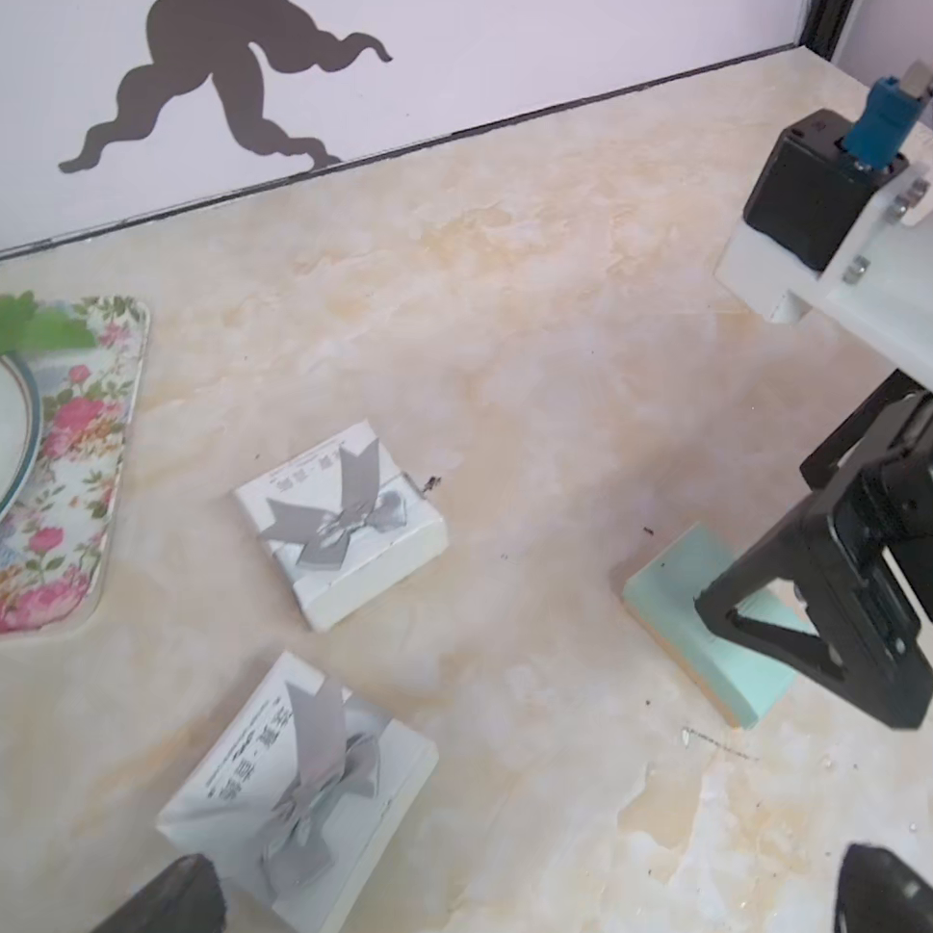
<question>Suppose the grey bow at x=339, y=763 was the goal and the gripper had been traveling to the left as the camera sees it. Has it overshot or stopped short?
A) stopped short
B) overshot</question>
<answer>A</answer>
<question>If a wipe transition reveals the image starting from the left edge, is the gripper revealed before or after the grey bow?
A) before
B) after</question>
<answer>B</answer>
